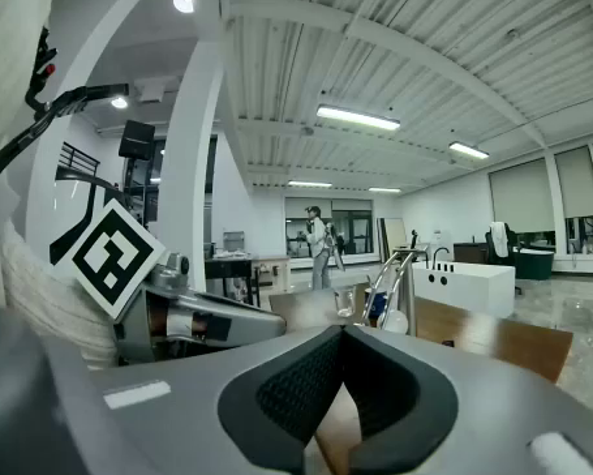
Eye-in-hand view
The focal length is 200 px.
In this image, the depth of the spot at pixel (x=429, y=155) is roughly 3.18 m.
The camera is separated from the spot at pixel (x=271, y=108) by 2.47 m.
Seen from the camera, the spot at pixel (x=389, y=85) lies at a depth of 1.77 m.
Along the camera's viewing axis, the spot at pixel (x=201, y=235) is 1.27 m out.
From the viewpoint of this photo, the spot at pixel (x=176, y=106) is 1.12 m away.
